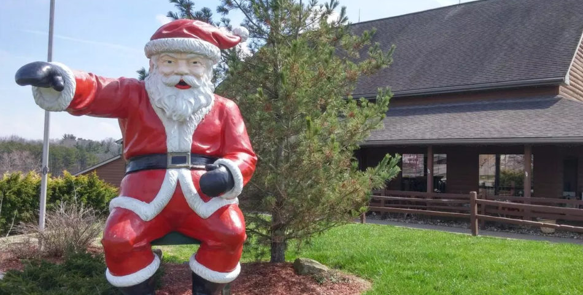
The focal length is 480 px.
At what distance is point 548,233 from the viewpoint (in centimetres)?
1054

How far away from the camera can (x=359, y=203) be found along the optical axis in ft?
17.9

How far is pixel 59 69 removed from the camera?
9.45 ft

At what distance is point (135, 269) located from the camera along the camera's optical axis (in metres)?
2.98

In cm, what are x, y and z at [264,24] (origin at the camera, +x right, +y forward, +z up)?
(-31, 564, 142)

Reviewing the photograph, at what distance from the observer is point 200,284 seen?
3207 millimetres

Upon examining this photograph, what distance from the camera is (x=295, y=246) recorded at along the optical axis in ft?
20.7

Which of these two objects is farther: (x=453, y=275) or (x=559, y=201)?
(x=559, y=201)

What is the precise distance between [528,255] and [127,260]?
6602 millimetres

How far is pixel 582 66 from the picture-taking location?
14817 millimetres

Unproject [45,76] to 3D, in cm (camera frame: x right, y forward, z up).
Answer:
(-141, 277, 41)

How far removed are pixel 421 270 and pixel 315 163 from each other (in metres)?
2.50

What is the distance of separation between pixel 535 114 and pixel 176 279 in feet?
33.7

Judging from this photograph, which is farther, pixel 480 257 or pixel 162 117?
pixel 480 257

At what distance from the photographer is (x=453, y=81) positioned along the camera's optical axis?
14.8m

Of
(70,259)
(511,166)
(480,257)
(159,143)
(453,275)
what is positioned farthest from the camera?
(511,166)

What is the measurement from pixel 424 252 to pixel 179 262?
12.1 feet

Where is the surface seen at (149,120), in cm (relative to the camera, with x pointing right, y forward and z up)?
(-95, 324, 18)

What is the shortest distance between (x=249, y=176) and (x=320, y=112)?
205 centimetres

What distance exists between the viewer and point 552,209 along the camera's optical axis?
1015 centimetres

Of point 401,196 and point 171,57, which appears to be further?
point 401,196

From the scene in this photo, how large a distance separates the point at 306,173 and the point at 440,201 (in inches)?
325

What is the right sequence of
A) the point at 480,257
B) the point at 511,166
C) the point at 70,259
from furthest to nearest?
the point at 511,166 → the point at 480,257 → the point at 70,259
